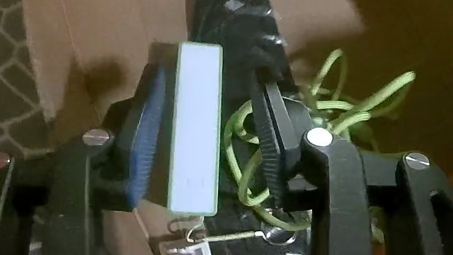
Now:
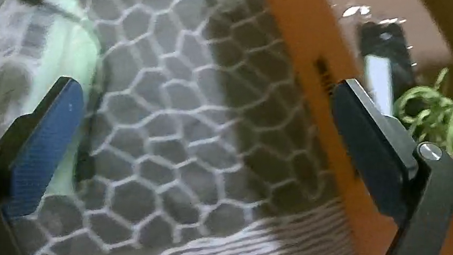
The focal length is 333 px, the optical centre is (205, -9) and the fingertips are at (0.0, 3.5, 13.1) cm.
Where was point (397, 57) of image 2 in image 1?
[255, 35]
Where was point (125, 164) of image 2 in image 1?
out of view
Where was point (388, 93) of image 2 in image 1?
[214, 102]
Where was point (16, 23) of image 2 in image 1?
out of view
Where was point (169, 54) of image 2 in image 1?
out of view
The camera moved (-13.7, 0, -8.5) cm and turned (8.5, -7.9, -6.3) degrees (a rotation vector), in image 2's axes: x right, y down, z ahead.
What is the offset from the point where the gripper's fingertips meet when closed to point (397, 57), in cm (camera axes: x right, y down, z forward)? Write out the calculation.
In image 1: (255, 35)
Lens distortion: too large to triangulate
Depth ≈ 29.0 cm
Right of the camera ≈ 19.3 cm
Down from the camera ≈ 6.6 cm
From the fingertips = (right, down, depth) - fingertips = (19.3, 6.6, 29.0) - (0.0, 3.5, 13.1) = (19.3, 3.1, 15.9) cm
Would the fingertips close on that exact spot? no
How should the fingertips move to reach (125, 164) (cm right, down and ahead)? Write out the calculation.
In image 1: out of view, so can't triangulate
Depth ≈ 21.6 cm
Right of the camera ≈ -6.0 cm
Down from the camera ≈ 12.7 cm
From the fingertips = (right, down, depth) - fingertips = (-6.0, 12.7, 21.6) - (0.0, 3.5, 13.1) = (-6.0, 9.2, 8.5) cm
Would the fingertips close on that exact spot? no
